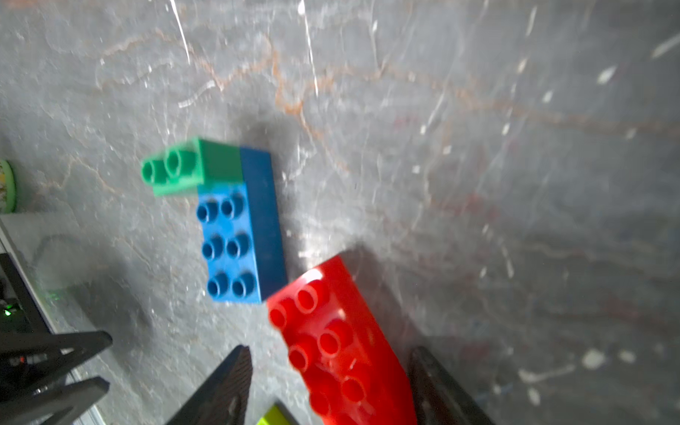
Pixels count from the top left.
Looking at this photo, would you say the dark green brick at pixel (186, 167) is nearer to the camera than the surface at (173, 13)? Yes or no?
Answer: Yes.
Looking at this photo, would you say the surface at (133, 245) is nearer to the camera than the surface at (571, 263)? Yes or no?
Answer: No.
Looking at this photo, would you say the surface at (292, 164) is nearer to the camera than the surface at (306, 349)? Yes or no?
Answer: No.
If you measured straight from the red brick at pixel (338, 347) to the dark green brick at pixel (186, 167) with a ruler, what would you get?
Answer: 80 millimeters.
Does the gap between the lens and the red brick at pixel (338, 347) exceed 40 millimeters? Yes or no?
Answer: Yes.
